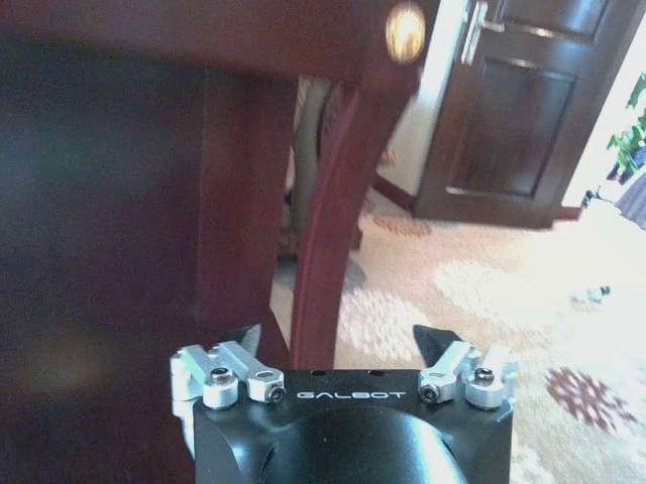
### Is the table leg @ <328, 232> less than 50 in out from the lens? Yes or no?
Yes.

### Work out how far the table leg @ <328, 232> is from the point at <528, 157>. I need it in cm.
About 189.9 cm apart.

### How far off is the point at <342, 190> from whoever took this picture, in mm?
It's about 492 mm away.

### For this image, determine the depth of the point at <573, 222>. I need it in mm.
Approximately 2490 mm.

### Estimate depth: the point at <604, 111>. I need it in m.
That's 2.168 m.

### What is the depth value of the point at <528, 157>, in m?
It's roughly 2.036 m from the lens.

